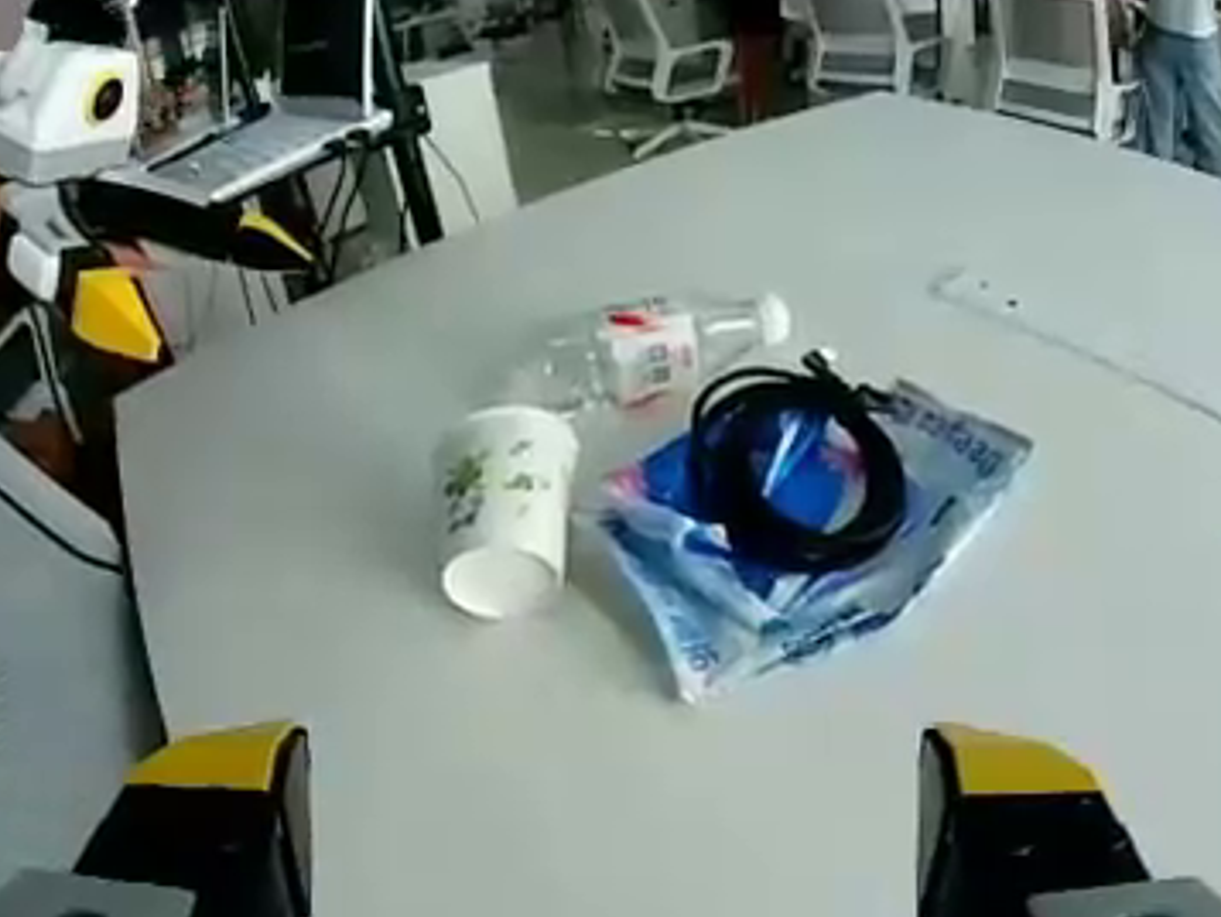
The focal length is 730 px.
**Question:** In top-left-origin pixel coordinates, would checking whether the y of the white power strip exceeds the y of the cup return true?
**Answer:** No.

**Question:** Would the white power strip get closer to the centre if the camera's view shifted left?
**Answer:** No.

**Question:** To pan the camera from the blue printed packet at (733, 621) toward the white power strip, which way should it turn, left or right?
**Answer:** Right.

